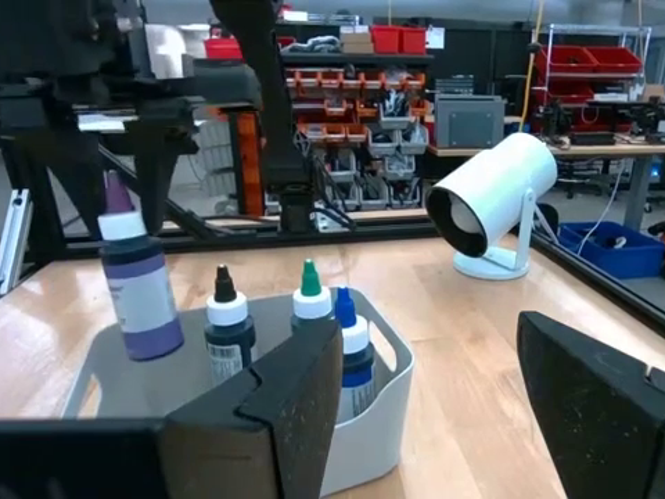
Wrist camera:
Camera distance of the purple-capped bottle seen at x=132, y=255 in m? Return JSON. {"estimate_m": 0.273}
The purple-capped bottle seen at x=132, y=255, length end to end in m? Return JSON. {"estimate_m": 0.124}
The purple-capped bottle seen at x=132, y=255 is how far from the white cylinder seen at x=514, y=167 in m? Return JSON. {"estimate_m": 0.441}
